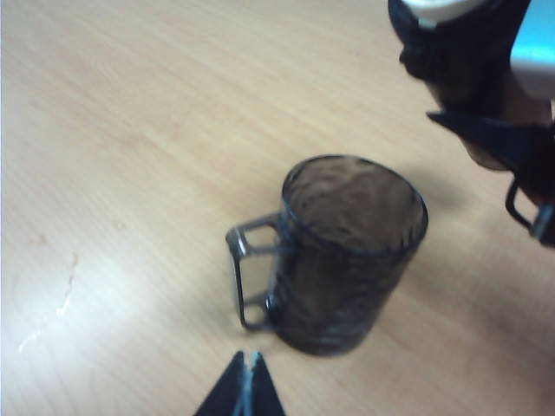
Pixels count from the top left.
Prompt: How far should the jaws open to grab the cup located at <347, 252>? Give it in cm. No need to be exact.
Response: About 8 cm

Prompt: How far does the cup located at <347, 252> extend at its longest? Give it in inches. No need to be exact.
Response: About 5 in

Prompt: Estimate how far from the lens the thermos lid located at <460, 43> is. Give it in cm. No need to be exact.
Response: About 16 cm

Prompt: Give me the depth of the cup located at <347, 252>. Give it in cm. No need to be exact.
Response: About 18 cm

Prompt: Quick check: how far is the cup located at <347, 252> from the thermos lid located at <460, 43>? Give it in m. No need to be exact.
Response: About 0.10 m

